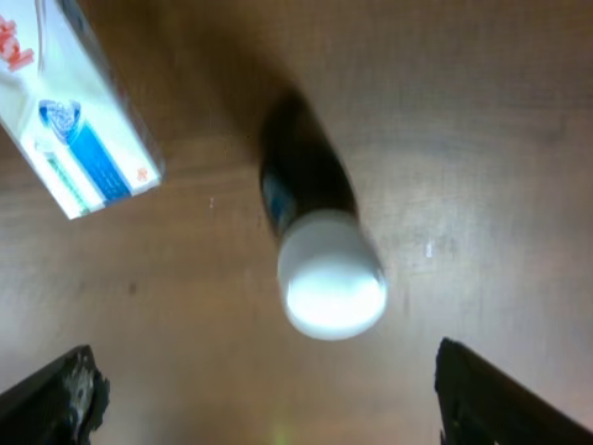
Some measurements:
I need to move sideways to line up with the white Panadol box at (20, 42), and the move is 9 centimetres left.
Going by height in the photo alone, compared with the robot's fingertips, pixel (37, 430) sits lower.
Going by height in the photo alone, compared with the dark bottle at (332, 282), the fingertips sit lower.
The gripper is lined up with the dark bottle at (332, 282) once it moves 2 centimetres right and 1 centimetre up.
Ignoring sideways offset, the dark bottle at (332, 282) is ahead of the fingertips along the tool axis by 2 centimetres.
